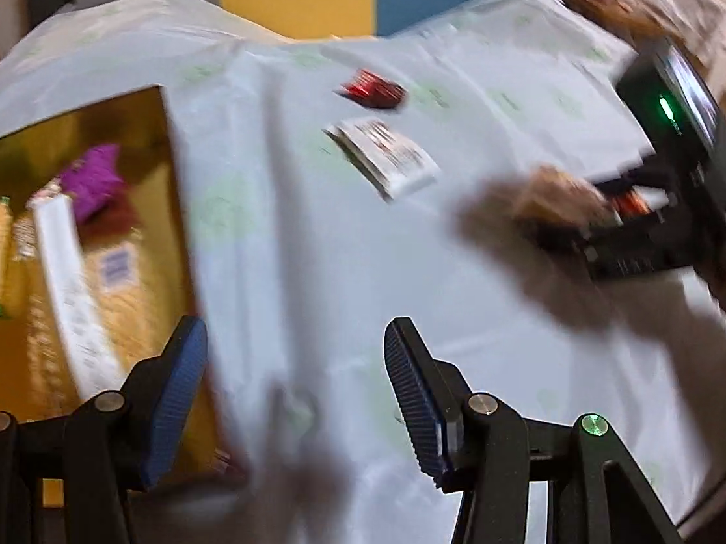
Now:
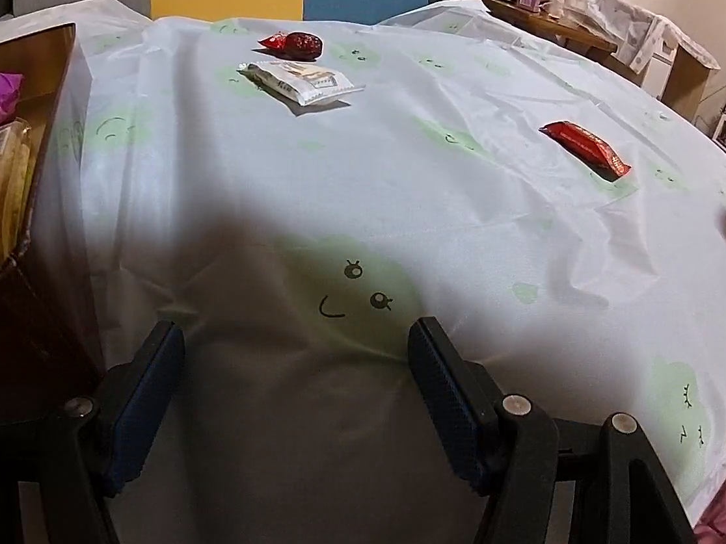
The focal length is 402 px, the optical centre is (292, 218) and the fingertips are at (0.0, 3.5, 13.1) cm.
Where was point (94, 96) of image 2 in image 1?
[190, 163]
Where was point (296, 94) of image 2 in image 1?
[385, 181]
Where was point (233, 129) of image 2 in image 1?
[331, 225]
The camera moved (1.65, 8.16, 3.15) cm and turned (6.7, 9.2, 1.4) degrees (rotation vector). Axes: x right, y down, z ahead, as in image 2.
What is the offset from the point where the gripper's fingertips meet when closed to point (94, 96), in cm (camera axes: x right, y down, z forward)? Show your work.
Same point in image 1: (190, 163)
Lens distortion: too large to triangulate
Depth ~ 25.0 cm
Right of the camera ~ -14.1 cm
Down from the camera ~ -8.7 cm
From the fingertips = (right, down, depth) - fingertips = (-14.1, -8.7, 25.0) - (0.0, 3.5, 13.1) = (-14.1, -12.2, 11.9) cm
Between the fingers? no
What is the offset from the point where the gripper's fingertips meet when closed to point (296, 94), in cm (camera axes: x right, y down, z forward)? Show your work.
Same point in image 1: (385, 181)
Lens distortion: small
Without the rotation = (385, 181) rotated by (-6.7, -9.2, -1.4) degrees = (318, 227)
Parallax in y = 227 - 94 = 133 px
Pixels from centre = 227 - 218 = 9 px
Depth = (focal length * move down - pixels from centre * move ahead) / parallax = (402 * 8.16 - 9 * 3.15) / 133 = (3280.32 - 28.35) / 133 = 3251.97 / 133 = 24.5 cm
Right of the camera ~ 0.3 cm
Down from the camera ~ -7.8 cm
From the fingertips = (right, down, depth) - fingertips = (0.3, -7.8, 24.5) - (0.0, 3.5, 13.1) = (0.3, -11.3, 11.4) cm
Between the fingers? no
